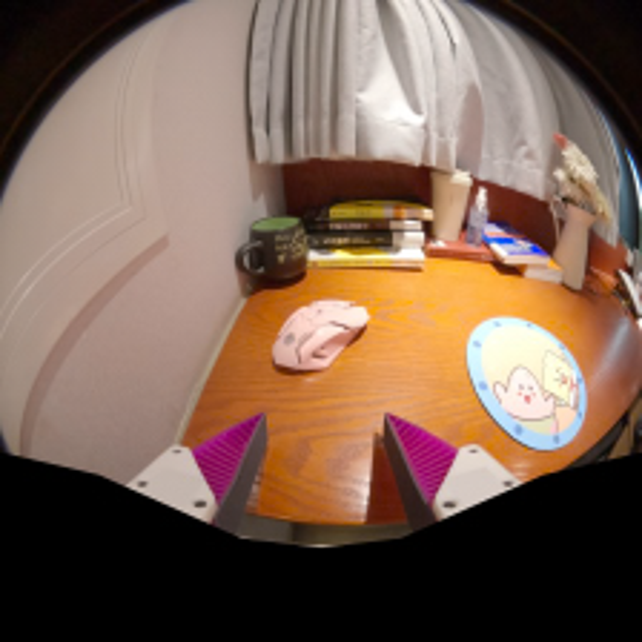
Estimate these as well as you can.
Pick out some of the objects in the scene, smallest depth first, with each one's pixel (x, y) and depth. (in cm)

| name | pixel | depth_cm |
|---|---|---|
| dark green mug | [276, 250] | 35.3 |
| white paper cup | [451, 190] | 40.0 |
| clear spray bottle | [477, 222] | 41.8 |
| book | [359, 256] | 42.4 |
| book | [505, 242] | 42.8 |
| book | [388, 210] | 43.3 |
| book | [319, 239] | 44.2 |
| book | [316, 224] | 44.5 |
| book | [434, 247] | 45.4 |

